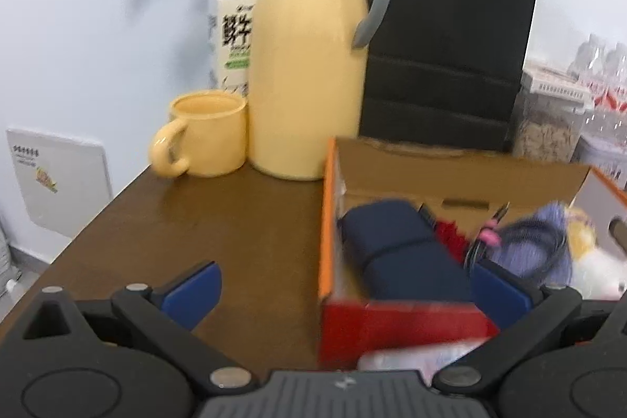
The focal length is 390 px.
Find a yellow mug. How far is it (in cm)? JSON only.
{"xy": [204, 136], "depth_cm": 42.2}
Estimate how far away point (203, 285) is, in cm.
12.0
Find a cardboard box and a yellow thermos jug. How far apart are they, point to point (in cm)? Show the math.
Cardboard box: pixel (464, 186), depth ≈ 43.4 cm
Yellow thermos jug: pixel (315, 25), depth ≈ 38.6 cm
Offset in the image plane ≈ 23.7 cm
Depth offset = 43.4 - 38.6 = 4.8 cm
Straight-line distance = √(offset in the image plane² + depth offset²) = √(23.7² + 4.8²) = 24.2 cm
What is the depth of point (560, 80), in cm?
48.6
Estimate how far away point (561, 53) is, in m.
0.595
